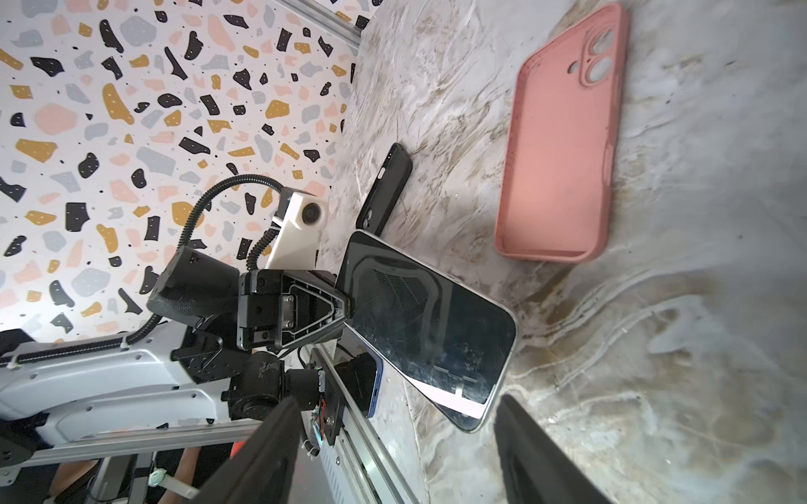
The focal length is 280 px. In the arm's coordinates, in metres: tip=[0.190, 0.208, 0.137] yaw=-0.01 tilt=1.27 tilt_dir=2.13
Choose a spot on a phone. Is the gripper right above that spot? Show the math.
Phone: at (441, 331)
Spot straight below the gripper: (594, 405)
Offset right in the picture ≈ -0.045 m
Offset up in the picture ≈ 0.039 m
Picture right, in the arm's axes = (cos(yaw), sin(yaw)) = (cos(-0.01), sin(-0.01)) = (1.000, -0.010)
Picture up, in the arm's axes = (-sin(yaw), cos(yaw)) = (0.010, 1.000)
Move = offset right * picture right + offset up * picture up = -0.045 * (1.000, -0.010) + 0.039 * (0.010, 1.000) = (-0.045, 0.039) m
Target = tip + move = (0.190, 0.208) + (-0.045, 0.039) = (0.145, 0.247) m
Distance to move = sqrt((-0.045)^2 + 0.039^2) = 0.060 m
Lined up (within 0.02 m)? 0.060 >= 0.02, so no
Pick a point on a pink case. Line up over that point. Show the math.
Pink case: at (564, 123)
Spot straight below the gripper: (594, 405)
Offset right in the picture ≈ 0.033 m (as if seen from straight overhead; perspective puts the point's pixel left of the landing spot)
Offset up in the picture ≈ 0.162 m
Picture right, in the arm's axes = (cos(yaw), sin(yaw)) = (cos(-0.01), sin(-0.01)) = (1.000, -0.010)
Picture up, in the arm's axes = (-sin(yaw), cos(yaw)) = (0.010, 1.000)
Move = offset right * picture right + offset up * picture up = 0.033 * (1.000, -0.010) + 0.162 * (0.010, 1.000) = (0.035, 0.162) m
Target = tip + move = (0.190, 0.208) + (0.035, 0.162) = (0.225, 0.370) m
Distance to move = sqrt(0.035^2 + 0.162^2) = 0.166 m
Already lined up (within 0.02 m)? 0.166 >= 0.02, so no
